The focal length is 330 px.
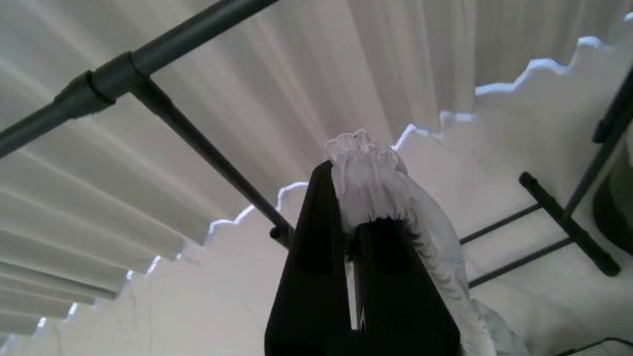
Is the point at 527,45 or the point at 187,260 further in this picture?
the point at 187,260

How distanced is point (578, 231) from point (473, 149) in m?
0.462

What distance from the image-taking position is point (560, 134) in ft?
4.171

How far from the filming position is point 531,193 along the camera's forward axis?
1.185 metres

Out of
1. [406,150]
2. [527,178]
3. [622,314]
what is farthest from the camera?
[406,150]

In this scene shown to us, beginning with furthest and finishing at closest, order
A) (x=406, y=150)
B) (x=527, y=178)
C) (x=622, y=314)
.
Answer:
(x=406, y=150), (x=527, y=178), (x=622, y=314)

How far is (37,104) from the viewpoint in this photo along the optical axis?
0.892 metres

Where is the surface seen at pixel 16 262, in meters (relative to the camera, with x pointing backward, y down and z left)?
(-1.274, 0.334, 1.184)

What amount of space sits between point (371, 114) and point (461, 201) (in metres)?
0.489

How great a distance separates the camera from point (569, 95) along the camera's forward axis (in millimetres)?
1339

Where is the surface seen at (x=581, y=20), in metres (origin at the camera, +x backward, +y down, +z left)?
(-1.245, -0.592, -0.998)

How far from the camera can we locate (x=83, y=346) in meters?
1.549

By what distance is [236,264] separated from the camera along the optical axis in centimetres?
148.5

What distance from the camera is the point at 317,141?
1388mm

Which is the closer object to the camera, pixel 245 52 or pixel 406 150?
pixel 245 52

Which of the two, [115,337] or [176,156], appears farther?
[115,337]

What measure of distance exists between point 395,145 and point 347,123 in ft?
0.861

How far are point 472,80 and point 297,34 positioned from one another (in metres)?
0.739

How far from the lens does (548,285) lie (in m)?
1.041

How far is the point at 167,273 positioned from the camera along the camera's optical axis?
62.71 inches

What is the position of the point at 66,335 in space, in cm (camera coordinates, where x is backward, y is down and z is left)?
(-161.4, 78.7, 124.8)

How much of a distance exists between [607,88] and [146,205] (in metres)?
1.889

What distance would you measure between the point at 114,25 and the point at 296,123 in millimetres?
660
